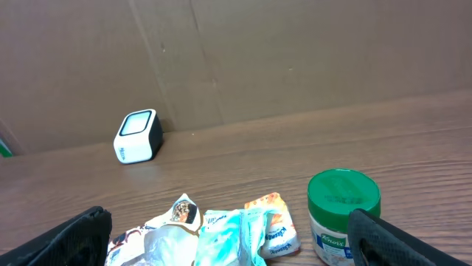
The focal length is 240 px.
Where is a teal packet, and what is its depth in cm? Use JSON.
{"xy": [231, 239], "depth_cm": 22.3}
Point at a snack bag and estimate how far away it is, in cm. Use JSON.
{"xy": [282, 243], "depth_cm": 26.4}
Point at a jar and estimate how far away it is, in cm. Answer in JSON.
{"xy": [343, 191], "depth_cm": 22.8}
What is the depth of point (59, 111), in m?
0.747
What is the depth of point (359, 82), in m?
0.561
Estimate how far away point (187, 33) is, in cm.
57.2
